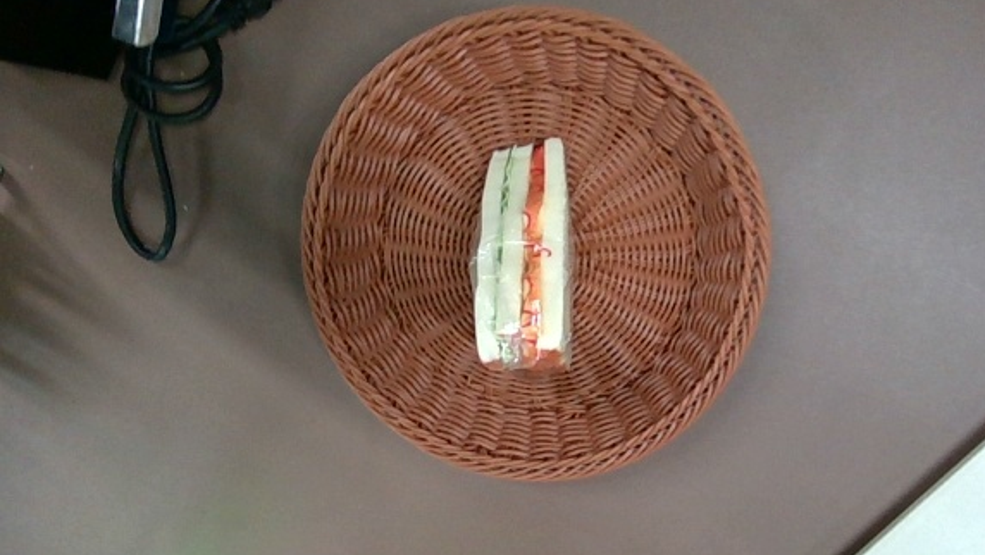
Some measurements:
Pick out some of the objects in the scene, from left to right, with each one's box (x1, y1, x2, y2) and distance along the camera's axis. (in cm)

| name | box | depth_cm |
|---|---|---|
| brown wicker basket | [303, 7, 770, 481] | 43.8 |
| packaged sandwich | [474, 138, 570, 371] | 37.9 |

